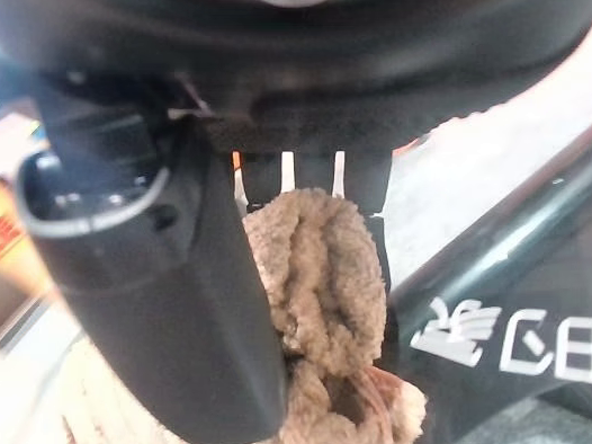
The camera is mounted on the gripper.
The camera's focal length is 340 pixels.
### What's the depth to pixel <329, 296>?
0.084 m

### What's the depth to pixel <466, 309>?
0.127 m

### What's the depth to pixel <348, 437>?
0.080 m

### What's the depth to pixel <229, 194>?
0.065 m

